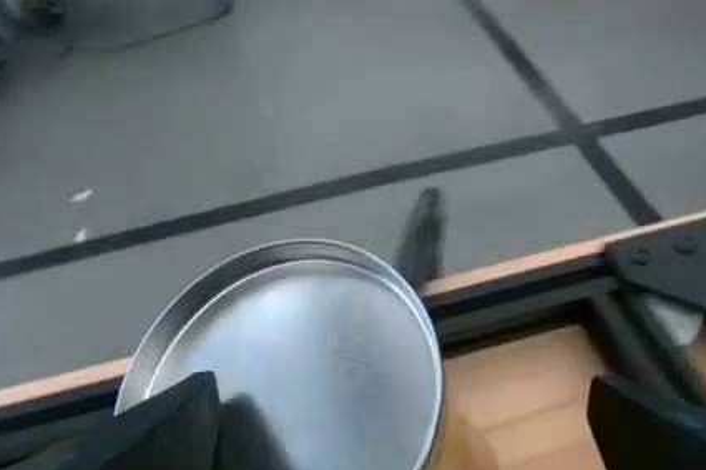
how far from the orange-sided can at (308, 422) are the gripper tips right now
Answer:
2.2 centimetres in a straight line.
